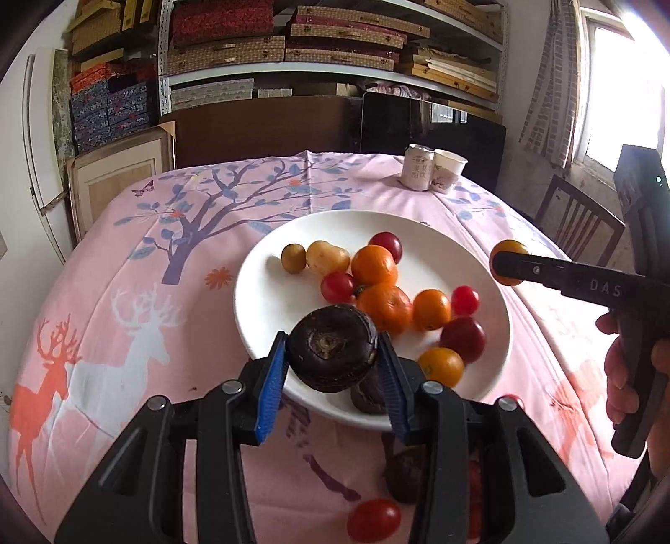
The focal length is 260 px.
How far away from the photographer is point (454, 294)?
9.16 inches

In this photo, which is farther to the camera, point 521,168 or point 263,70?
point 521,168

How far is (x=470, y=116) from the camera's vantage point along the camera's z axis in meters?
1.079

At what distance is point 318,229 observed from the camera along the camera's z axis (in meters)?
0.296

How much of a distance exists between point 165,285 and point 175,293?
0.021 m

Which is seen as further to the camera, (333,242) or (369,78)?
(369,78)

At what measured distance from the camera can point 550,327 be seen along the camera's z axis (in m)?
0.230

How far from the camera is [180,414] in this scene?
6.6cm

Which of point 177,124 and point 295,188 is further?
point 177,124

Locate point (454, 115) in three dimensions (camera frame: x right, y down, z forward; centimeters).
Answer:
(65.8, -85.8, 106.6)

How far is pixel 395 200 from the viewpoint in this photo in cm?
44.8

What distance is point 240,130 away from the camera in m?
0.979

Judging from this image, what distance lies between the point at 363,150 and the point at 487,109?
998 mm

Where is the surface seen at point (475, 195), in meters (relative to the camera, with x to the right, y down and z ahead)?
(0.325, -0.182, 0.501)

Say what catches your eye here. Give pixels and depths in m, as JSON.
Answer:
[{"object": "white ceramic plate", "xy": [259, 292], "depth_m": 0.223}]

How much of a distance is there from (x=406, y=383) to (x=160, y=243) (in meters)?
0.357

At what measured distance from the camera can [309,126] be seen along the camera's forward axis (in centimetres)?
104.4

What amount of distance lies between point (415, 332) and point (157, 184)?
59.1 cm
